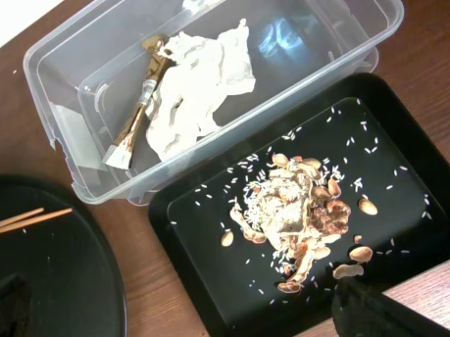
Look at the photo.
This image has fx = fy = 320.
TCP lateral offset to the shallow black rectangular tray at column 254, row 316 ... Right: 3.1 inches
gripper-frame vertical shift to the shallow black rectangular tray ... Down: 8.2 inches
the shallow black rectangular tray forward separation from fingertips along the gripper's axis ... 7.0 inches
